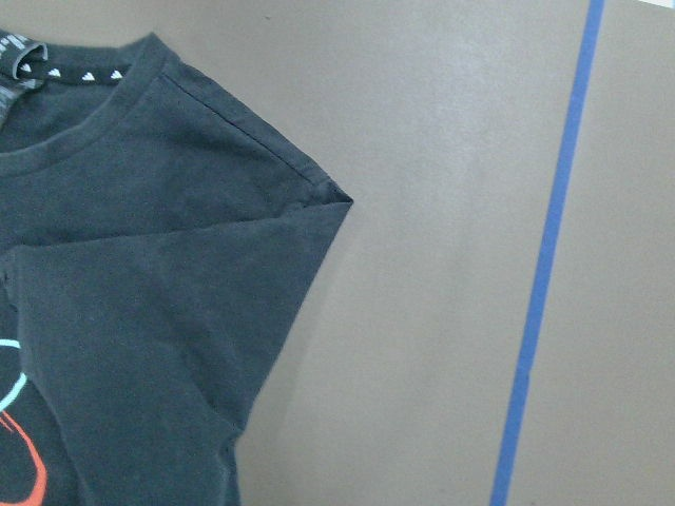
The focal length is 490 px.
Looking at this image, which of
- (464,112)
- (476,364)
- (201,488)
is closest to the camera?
(201,488)

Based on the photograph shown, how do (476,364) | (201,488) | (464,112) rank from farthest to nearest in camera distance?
(464,112), (476,364), (201,488)

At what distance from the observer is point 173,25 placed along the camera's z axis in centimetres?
32.4

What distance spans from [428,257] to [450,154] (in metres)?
0.07

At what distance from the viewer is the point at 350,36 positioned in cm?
32.8

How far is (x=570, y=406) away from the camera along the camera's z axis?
0.30 metres

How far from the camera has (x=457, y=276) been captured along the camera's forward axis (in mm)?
310

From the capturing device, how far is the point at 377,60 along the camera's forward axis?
12.86 inches

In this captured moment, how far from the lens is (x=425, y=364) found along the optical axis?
0.30m

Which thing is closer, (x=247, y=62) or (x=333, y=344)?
(x=333, y=344)

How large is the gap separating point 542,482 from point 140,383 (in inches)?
9.77

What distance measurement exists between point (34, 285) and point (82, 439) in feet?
0.32

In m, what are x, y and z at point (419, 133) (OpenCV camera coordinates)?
(0.053, -0.078, 0.321)

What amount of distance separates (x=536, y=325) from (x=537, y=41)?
193 mm

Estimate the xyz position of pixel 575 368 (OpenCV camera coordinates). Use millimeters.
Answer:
(148, 73, 305)

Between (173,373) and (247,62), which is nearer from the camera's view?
(173,373)

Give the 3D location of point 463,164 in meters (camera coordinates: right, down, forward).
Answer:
(0.082, -0.057, 0.320)

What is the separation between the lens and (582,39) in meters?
0.34

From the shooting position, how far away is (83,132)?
1.016 ft

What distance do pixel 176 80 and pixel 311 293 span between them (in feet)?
0.53

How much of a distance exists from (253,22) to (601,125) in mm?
244

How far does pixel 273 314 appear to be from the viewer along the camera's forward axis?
0.984 feet

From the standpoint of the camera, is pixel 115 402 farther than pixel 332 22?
No
